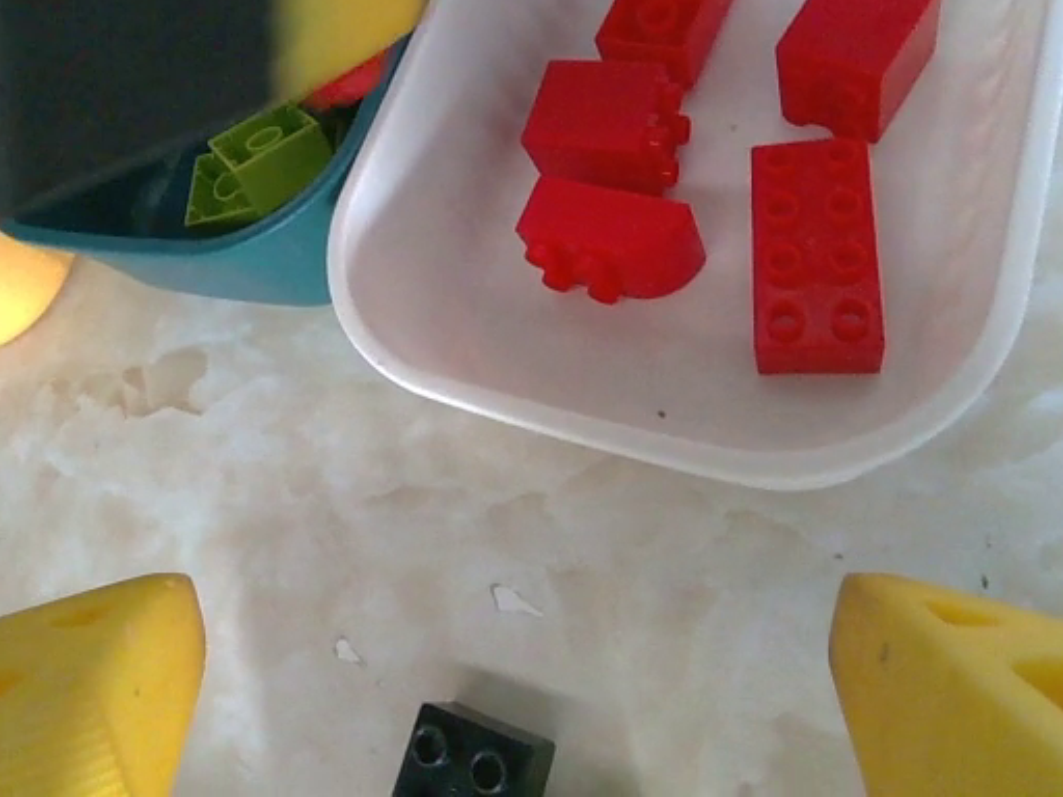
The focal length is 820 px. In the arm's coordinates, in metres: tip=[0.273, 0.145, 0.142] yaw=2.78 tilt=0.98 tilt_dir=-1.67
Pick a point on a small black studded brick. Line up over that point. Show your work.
Small black studded brick: pixel (480, 762)
Spot straight below the gripper: (704, 678)
Error right in the picture ≈ -0.051 m
Error up in the picture ≈ -0.018 m
Picture right, in the arm's axes = (cos(yaw), sin(yaw)) = (cos(2.78), sin(2.78)) = (-0.935, 0.354)
Picture up, in the arm's axes = (-sin(yaw), cos(yaw)) = (-0.354, -0.935)
Move = error right × picture right + error up × picture up = -0.051 × (-0.935, 0.354) + (-0.018) × (-0.354, -0.935) = (0.054, -0.001) m
New position = tip + move = (0.273, 0.145) + (0.054, -0.001) = (0.327, 0.144) m
Length of the move = √(0.054² + (-0.001)²) = 0.054 m
Lined up before the move (within 0.02 m)? 0.054 ≥ 0.02, so no
